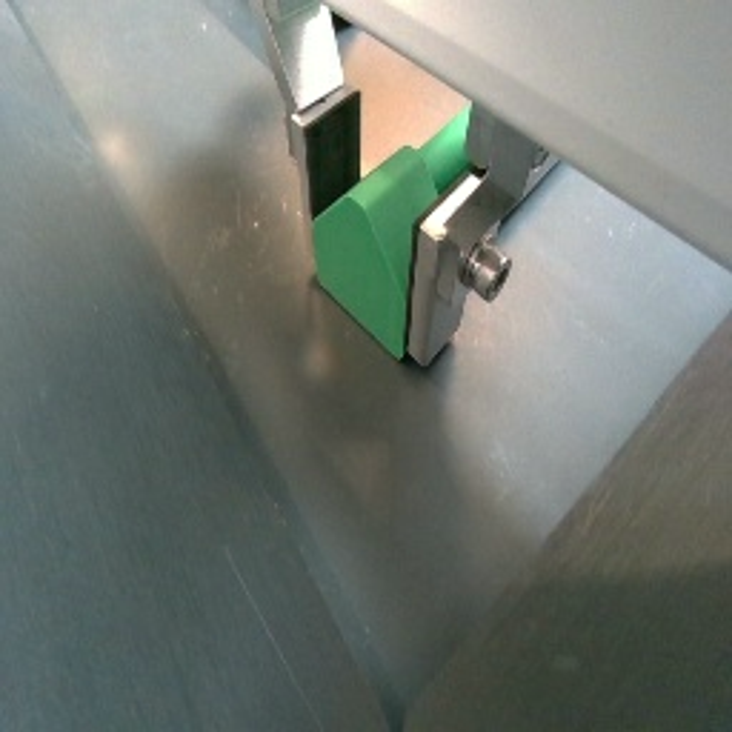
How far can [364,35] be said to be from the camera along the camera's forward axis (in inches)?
9.35

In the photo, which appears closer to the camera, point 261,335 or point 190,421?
point 190,421

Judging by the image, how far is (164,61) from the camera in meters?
0.23

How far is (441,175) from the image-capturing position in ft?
0.54

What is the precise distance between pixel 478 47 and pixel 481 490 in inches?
3.27

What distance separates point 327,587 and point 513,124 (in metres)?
0.09

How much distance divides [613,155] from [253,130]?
0.17 meters

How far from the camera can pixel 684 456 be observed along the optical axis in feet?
0.34

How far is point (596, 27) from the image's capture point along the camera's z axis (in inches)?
2.38

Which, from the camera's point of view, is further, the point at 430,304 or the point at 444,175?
the point at 444,175

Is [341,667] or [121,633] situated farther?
[341,667]

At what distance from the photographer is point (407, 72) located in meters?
0.22

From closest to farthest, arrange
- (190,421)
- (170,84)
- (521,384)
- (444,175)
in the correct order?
1. (190,421)
2. (521,384)
3. (444,175)
4. (170,84)

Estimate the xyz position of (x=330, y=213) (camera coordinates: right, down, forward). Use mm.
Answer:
(-8, -35, 137)

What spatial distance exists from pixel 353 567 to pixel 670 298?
12.7 cm

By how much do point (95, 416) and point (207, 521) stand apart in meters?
0.03

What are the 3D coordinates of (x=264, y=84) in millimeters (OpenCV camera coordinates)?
(-46, -104, 219)

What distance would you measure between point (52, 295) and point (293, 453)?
0.07 metres

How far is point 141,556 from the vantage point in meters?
0.08

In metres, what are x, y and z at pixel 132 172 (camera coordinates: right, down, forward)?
(-0.097, -0.063, 0.191)

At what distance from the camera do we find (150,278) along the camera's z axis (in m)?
0.14

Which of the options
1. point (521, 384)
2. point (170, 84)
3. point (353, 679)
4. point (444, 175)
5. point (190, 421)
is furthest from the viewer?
point (170, 84)

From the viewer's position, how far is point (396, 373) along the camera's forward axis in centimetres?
14.1
